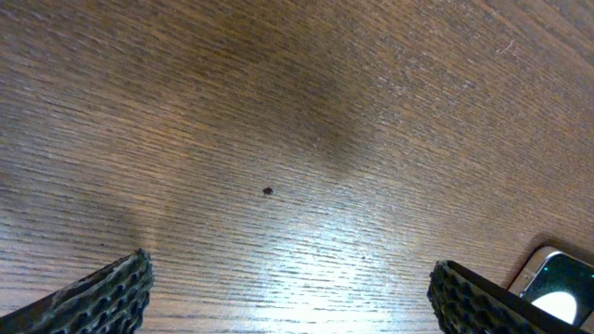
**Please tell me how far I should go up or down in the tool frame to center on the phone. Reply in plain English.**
In the end effector frame, the vertical misalignment between the approach axis and the phone is 2.4 inches down.

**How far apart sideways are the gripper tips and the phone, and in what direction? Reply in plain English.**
With respect to the gripper tips, the lateral displacement of the phone is 5.7 inches to the right.

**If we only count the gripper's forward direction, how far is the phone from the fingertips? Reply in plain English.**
The along-axis distance from the fingertips to the phone works out to 2.1 inches.

